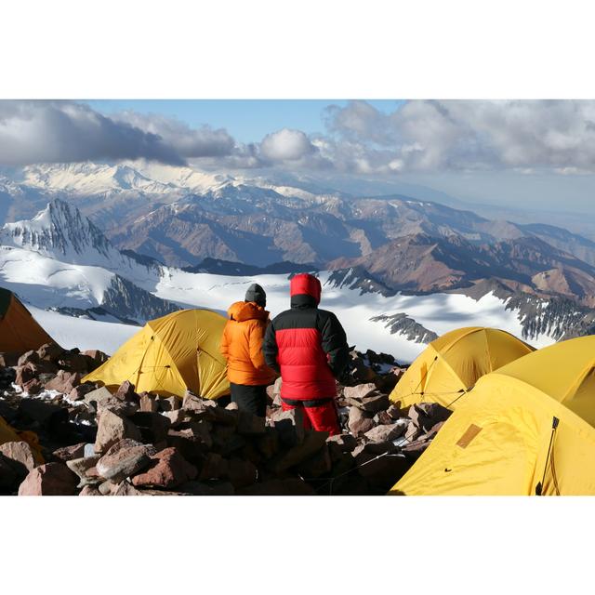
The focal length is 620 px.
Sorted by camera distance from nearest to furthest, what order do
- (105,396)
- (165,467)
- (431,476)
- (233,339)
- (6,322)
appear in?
(165,467)
(431,476)
(233,339)
(105,396)
(6,322)

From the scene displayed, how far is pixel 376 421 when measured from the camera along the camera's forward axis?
43.2 ft

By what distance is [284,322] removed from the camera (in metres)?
9.04

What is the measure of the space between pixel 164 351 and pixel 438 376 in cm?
753

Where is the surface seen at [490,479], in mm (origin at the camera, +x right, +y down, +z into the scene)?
(2383, 2246, 7613)

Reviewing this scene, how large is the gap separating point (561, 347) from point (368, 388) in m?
7.97

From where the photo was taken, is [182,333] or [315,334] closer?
[315,334]

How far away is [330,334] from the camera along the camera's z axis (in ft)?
28.8

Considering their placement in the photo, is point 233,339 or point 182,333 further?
point 182,333

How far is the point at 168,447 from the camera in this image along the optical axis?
6.96 metres

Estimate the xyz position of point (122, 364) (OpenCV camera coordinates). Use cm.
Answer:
(-500, 192, 1759)

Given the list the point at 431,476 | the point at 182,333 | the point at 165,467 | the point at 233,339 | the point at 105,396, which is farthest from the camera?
the point at 182,333

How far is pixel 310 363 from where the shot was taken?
9.09 m

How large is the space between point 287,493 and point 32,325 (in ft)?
60.3

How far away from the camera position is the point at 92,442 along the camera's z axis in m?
10.2

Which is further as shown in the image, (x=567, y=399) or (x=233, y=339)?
(x=233, y=339)

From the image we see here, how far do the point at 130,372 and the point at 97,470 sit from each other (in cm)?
1101

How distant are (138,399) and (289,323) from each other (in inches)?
204

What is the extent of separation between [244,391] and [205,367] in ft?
21.0

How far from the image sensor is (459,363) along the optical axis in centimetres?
1603

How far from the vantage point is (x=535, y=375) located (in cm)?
793

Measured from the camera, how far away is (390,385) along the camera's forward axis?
1905 cm

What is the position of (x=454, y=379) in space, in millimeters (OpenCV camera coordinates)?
(4024, 2113, 15828)
